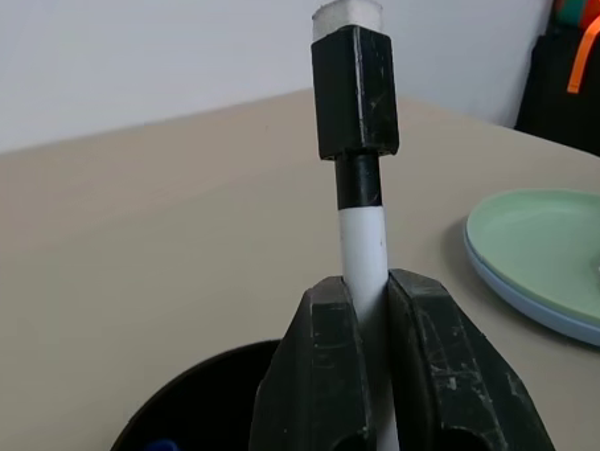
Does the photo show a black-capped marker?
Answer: Yes.
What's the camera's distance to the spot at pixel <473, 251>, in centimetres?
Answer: 36.0 cm.
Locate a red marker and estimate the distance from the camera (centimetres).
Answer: Not found.
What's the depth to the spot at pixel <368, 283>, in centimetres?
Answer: 9.4 cm.
